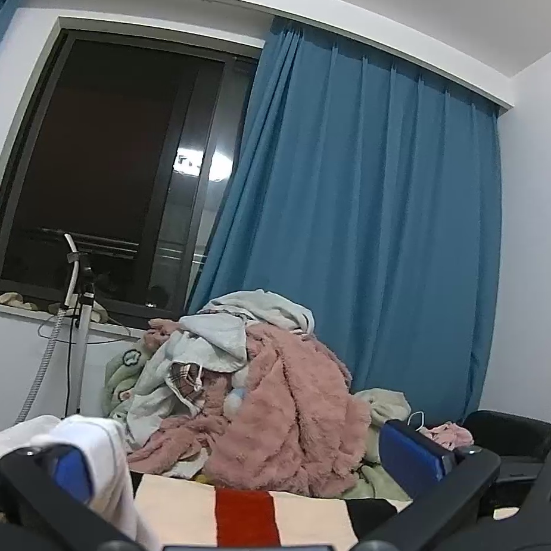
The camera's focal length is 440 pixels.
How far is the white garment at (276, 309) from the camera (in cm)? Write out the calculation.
True size ≈ 34.9 cm
Opposite edges: (216, 297), (313, 317)
Size in the image = √((313 - 216)² + (317 - 297)²) = 99 px
Distance from the camera = focal length × true size / size in the image = 440 × 34.9 / 99 = 155.1 cm
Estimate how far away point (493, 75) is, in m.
1.863
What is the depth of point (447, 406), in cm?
191.1
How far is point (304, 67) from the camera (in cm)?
180.3
